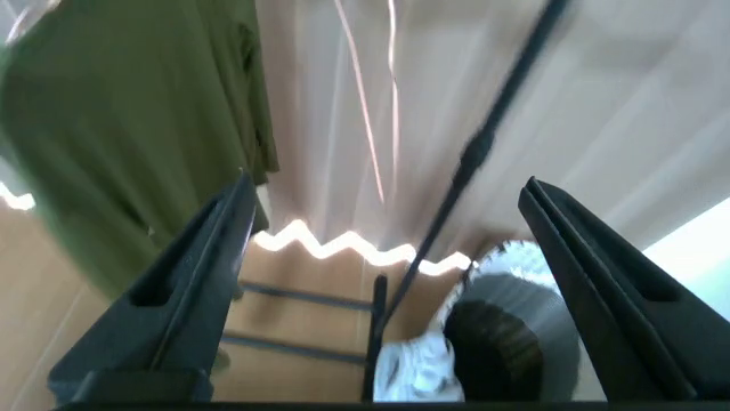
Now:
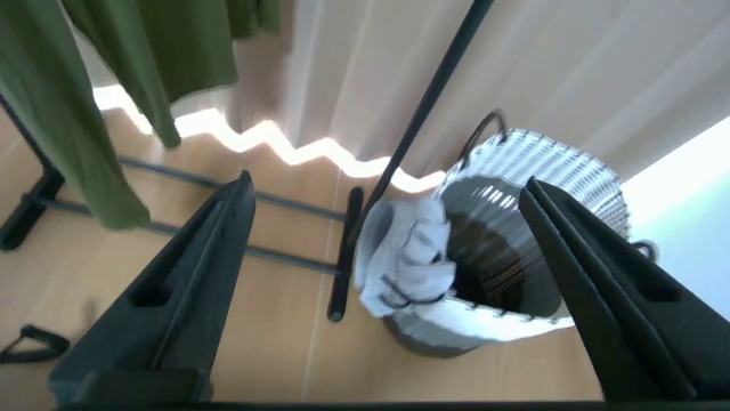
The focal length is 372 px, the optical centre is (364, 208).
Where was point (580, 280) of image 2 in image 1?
on the gripper
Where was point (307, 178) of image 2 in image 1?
[335, 271]
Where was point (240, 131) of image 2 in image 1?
[273, 233]
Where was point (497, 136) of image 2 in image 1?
[496, 251]
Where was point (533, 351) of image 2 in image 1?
out of view
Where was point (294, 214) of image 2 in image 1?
[326, 307]
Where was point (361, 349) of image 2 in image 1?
out of view
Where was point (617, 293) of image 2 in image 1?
on the gripper
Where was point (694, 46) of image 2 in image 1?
[673, 151]
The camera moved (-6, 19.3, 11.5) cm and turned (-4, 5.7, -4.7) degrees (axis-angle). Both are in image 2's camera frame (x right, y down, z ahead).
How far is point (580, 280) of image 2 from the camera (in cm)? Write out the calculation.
Same point in image 1: it moves with the camera, so can't triangulate
Depth ~ 13.8 cm
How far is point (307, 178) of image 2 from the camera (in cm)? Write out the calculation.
Same point in image 1: (335, 271)
Lens distortion: small
Corrected for the turn = (335, 271) rotated by (4, -5.7, 4.7) degrees = (294, 241)
Shift in y = 241 - 178 = 63 px
Pixels from centre = 241 - 208 = 33 px
Depth = (focal length * move down - pixels from centre * move ahead) / shift = (372 * 19.3 - 33 * 11.5) / 63 = (7179.6 - 379.5) / 63 = 6800.1 / 63 = 107.9 cm
